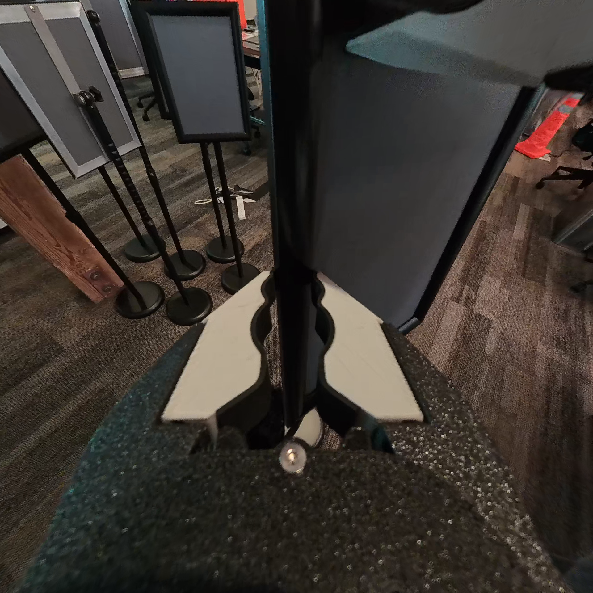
Out of the spot at pixel (514, 94) and the spot at pixel (312, 270), closest to the camera is the spot at pixel (312, 270).
The distance from the camera to the spot at pixel (133, 325) minus the distance to the spot at pixel (296, 279) comes out to 46.6 inches.
The depth of the spot at pixel (286, 141) is 3.6 inches.
The estimated depth of the spot at pixel (568, 23) from the camera is 2.5 inches.
As the crow flies, the spot at pixel (312, 270) to the spot at pixel (296, 279) is 0.4 inches.
The distance separating the spot at pixel (286, 141) and the spot at pixel (568, 23) is roughly 3.1 inches.
